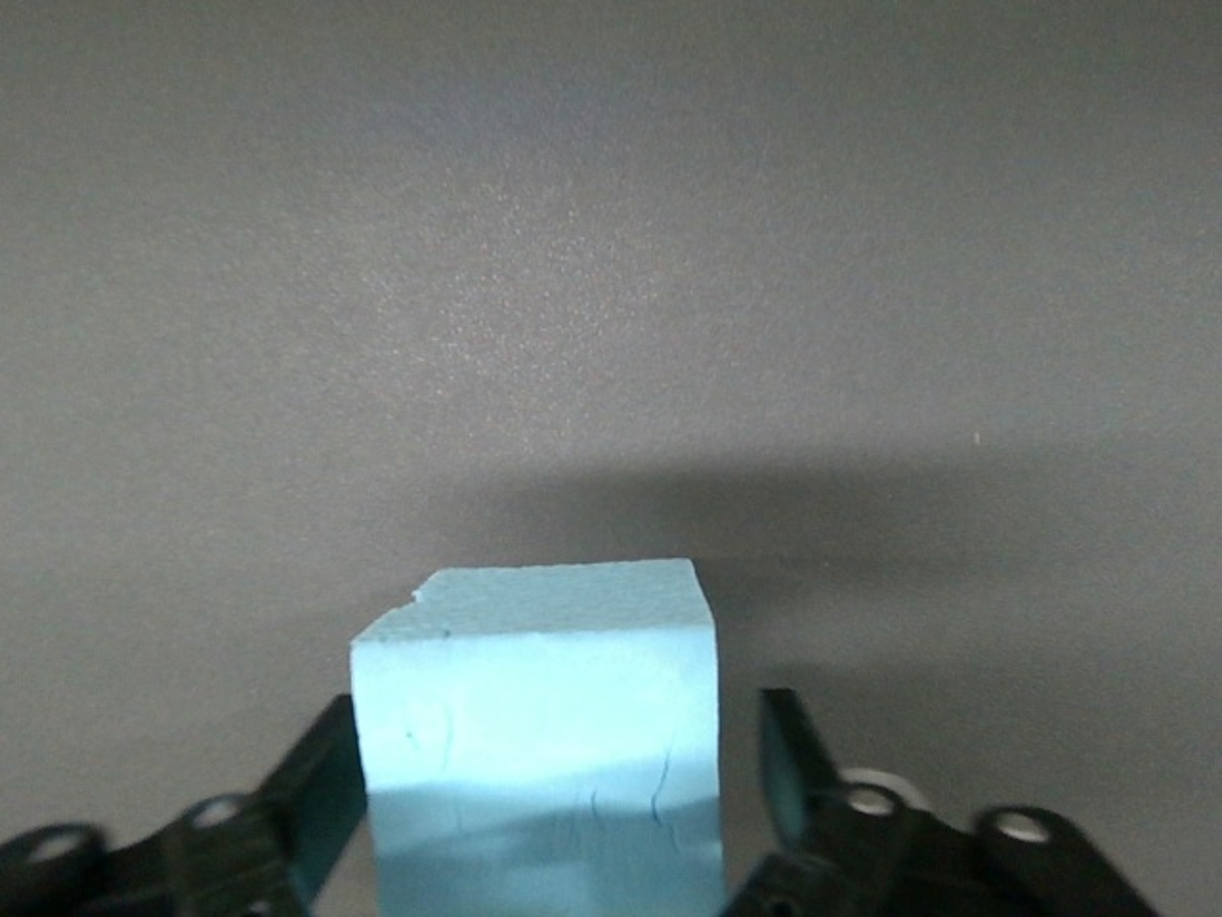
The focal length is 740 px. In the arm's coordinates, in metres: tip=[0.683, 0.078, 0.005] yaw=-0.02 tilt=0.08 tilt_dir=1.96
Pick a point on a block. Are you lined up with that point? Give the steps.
Block: pixel (543, 734)
Going straight down, the gripper lands at: (570, 746)
Gap right in the image ~ 0.002 m
Gap up in the image ~ 0.025 m
Image right, in the arm's axes = (cos(yaw), sin(yaw)) = (cos(-0.02), sin(-0.02)) = (1.000, -0.020)
Image up, in the arm's axes = (-sin(yaw), cos(yaw)) = (0.020, 1.000)
Move = gap right * image right + gap up * image up = 0.002 * (1.000, -0.020) + 0.025 * (0.020, 1.000) = (0.003, 0.025) m
Target = tip + move = (0.683, 0.078) + (0.003, 0.025) = (0.686, 0.103) m
Distance to move = sqrt(0.003**2 + 0.025**2) = 0.025 m
Lined up (within 0.02 m)? 0.025 >= 0.02, so no
